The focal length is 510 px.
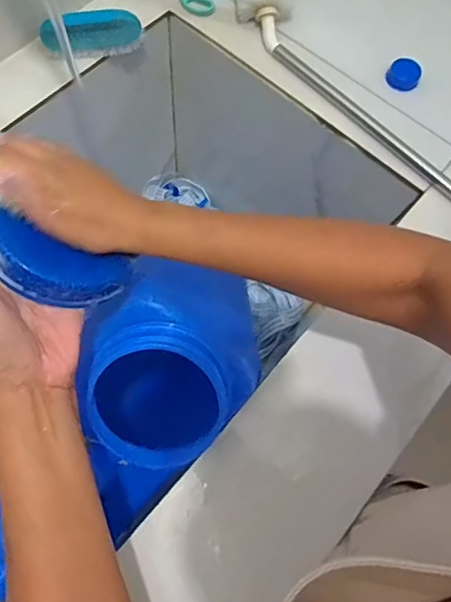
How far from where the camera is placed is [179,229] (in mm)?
361

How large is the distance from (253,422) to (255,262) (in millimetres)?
197

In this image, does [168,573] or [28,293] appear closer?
[28,293]

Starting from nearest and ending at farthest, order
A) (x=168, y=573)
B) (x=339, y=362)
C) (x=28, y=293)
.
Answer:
(x=28, y=293)
(x=168, y=573)
(x=339, y=362)

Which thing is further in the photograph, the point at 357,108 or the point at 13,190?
the point at 357,108

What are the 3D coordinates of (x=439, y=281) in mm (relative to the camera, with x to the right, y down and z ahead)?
(133, -15, 326)

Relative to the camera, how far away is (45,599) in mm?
303

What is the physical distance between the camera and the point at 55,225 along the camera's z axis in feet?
1.116

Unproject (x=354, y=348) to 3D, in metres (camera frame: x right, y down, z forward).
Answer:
(0.122, 0.041, 0.504)

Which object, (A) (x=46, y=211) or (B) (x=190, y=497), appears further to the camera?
(B) (x=190, y=497)

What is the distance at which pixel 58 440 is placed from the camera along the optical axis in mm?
331

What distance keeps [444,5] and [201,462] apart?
0.642 metres

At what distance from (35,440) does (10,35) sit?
1.598 ft

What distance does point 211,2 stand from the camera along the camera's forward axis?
2.014ft

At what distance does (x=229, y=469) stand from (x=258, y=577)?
82 millimetres

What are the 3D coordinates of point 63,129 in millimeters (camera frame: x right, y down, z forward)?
(-218, -232, 640)

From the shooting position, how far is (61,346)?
0.343m

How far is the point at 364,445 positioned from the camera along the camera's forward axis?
1.607ft

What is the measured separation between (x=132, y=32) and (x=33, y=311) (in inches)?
15.99

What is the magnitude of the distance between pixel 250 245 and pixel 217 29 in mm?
399

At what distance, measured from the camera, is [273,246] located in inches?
14.17

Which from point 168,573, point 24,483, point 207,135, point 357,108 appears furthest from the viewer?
point 207,135

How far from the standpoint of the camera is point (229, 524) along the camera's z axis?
0.474 metres
